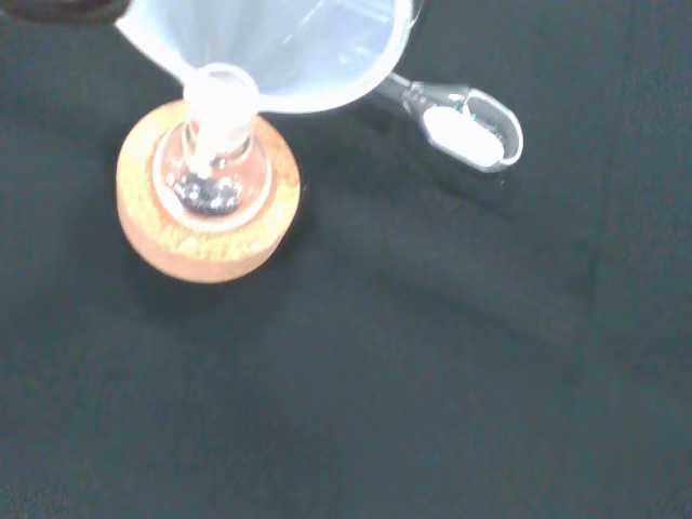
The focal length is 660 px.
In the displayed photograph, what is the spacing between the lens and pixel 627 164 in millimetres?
415

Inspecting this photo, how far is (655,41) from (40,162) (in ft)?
1.314

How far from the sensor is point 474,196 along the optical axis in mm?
371

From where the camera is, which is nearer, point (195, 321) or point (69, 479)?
point (69, 479)

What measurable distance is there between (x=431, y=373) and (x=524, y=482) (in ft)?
0.225

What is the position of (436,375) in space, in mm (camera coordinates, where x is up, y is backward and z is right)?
(-57, -328, 43)

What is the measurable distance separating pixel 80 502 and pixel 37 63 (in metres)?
0.201

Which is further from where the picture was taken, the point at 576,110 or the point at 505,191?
the point at 576,110

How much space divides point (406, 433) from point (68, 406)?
0.489 feet

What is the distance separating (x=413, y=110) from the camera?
0.368m

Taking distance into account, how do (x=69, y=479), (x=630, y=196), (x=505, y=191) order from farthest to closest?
(x=630, y=196)
(x=505, y=191)
(x=69, y=479)

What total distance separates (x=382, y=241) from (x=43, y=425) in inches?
6.93

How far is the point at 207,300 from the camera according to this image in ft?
0.999

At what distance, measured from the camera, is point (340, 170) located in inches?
13.74

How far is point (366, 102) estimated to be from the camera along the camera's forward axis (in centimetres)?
36.8

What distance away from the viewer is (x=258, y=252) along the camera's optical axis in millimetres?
290

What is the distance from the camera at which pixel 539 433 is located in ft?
1.100

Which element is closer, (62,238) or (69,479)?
(69,479)

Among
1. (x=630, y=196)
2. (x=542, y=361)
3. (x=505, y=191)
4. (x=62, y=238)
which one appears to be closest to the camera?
(x=62, y=238)

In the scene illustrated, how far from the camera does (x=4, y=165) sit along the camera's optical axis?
29.6 cm

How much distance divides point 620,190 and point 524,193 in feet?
0.223

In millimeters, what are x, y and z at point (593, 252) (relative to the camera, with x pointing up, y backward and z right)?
(5, -384, 141)

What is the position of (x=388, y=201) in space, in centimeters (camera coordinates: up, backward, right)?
(3.2, -35.2, 2.1)
